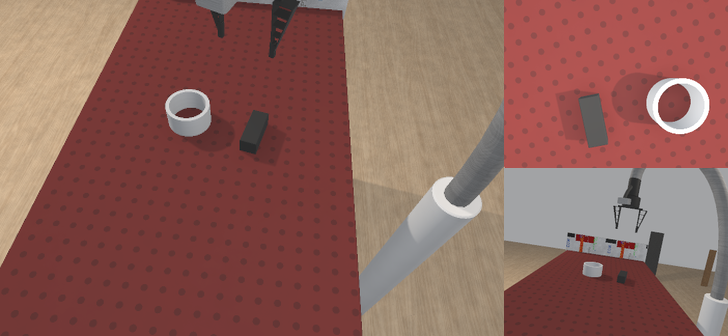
1. So how far is the block at pixel x=593, y=120 from the spot at x=707, y=68? Round it.
9 in
2. Which of these is closer to the viewer: the spot at x=722, y=137 or the block at pixel x=593, y=120?
the block at pixel x=593, y=120
3. Along the viewing direction, how far away is the spot at x=707, y=68? Round it.
13 in
